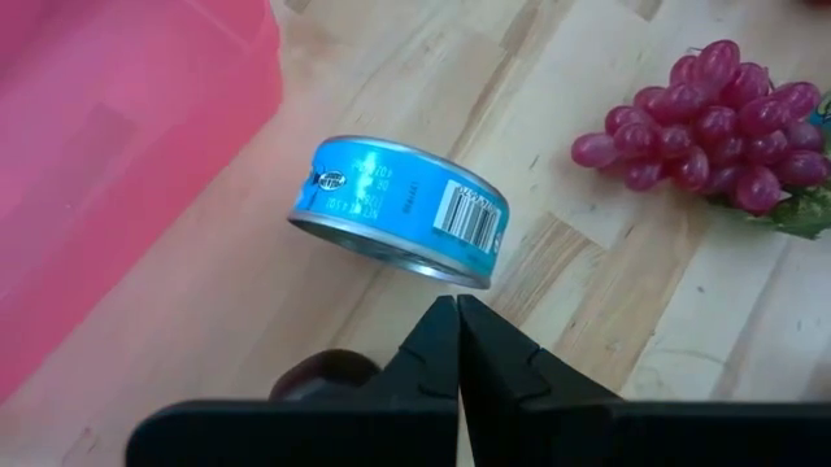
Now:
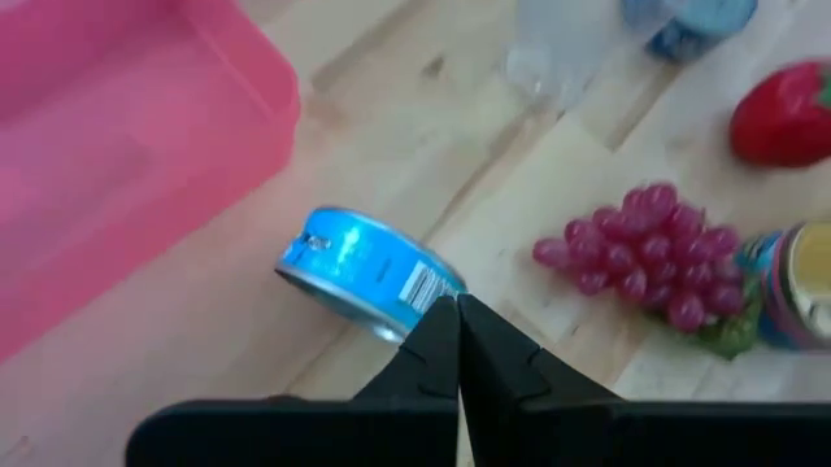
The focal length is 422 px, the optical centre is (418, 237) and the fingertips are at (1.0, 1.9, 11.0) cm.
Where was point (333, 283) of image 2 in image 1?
[356, 223]
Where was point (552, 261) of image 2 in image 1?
[595, 159]
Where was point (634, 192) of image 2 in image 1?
[683, 61]
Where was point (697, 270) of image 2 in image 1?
[769, 139]
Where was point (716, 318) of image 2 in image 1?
[789, 193]
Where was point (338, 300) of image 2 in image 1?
[365, 241]
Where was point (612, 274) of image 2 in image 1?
[667, 162]
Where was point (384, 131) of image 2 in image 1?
[380, 44]
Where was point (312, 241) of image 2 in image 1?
[323, 180]
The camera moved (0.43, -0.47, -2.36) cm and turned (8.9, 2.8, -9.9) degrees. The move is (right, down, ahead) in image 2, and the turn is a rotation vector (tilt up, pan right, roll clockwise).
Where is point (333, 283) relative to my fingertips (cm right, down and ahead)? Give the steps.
Same point in image 1: (356, 223)
Lens distortion: small
Corrected for the turn = (356, 223) rotated by (-8.9, -2.8, 9.9) degrees = (332, 276)
Shift in y = 276 - 283 = -7 px, too small to triangulate
Depth by eye ≈ 15.5 cm
Right of the camera = (x - centre x) · depth / focal length = (333 - 418) · 15.5 / 422 = -3.1 cm
Down from the camera = (y - centre y) · depth / focal length = (283 - 237) · 15.5 / 422 = 1.7 cm
From the fingertips = (right, down, depth) - fingertips = (-3.1, 1.7, 15.5) - (1.0, 1.9, 11.0) = (-4.1, -0.2, 4.5) cm
Between the fingers? no
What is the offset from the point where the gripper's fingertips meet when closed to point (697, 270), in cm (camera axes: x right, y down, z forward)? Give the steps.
Same point in image 1: (769, 139)
Lens distortion: small
Corrected for the turn = (769, 139) rotated by (-8.9, -2.8, 9.9) degrees = (737, 265)
Shift in x = 737 - 697 = 40 px
Pixels from centre = 737 - 418 = 319 px
Depth = (focal length · move right - pixels from centre · move ahead) / shift = (422 · 0.43 - 319 · (-2.36)) / 40 = (181.46 - (-752.84)) / 40 = 934.3 / 40 = 23.4 cm
Right of the camera ≈ 15.7 cm
Down from the camera ≈ 1.9 cm
From the fingertips = (right, down, depth) - fingertips = (15.7, 1.9, 23.4) - (1.0, 1.9, 11.0) = (14.7, 0.0, 12.4) cm
Between the fingers? no
